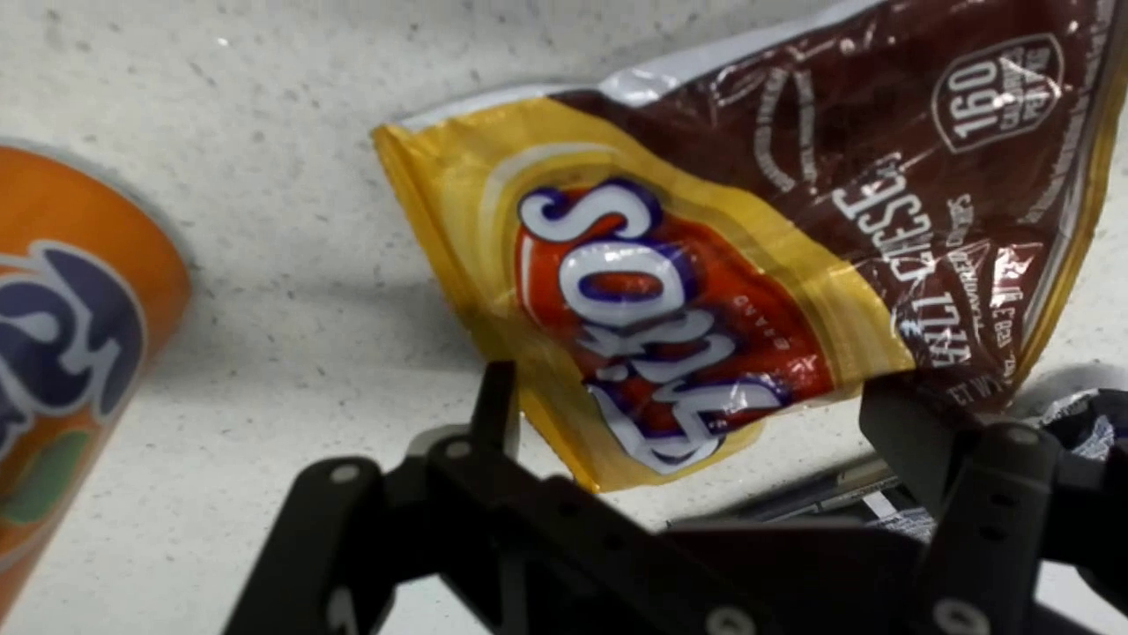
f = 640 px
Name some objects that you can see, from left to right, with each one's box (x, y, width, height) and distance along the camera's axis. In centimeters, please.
orange Fanta can: [0, 146, 190, 472], 12.3 cm
Fritos chip bag: [375, 0, 753, 489], 12.9 cm

